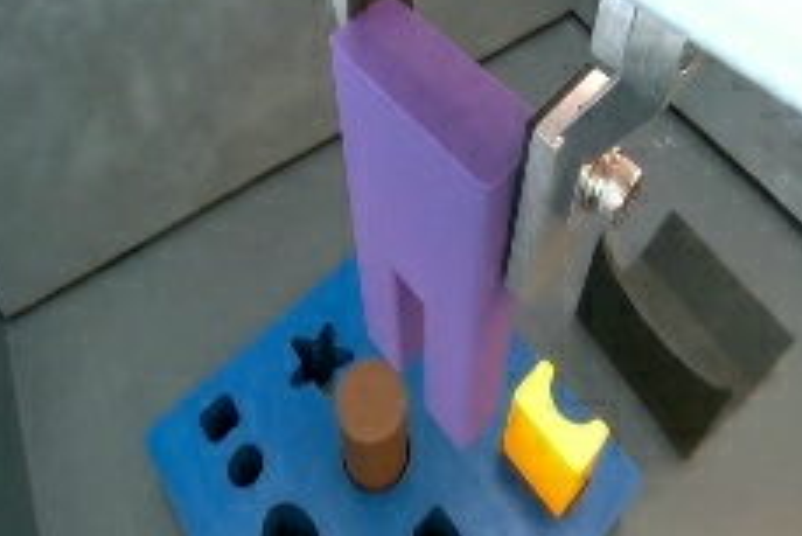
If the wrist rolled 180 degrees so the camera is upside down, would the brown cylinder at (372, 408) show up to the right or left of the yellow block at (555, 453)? right
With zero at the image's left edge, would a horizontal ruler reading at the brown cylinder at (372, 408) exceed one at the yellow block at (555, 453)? no
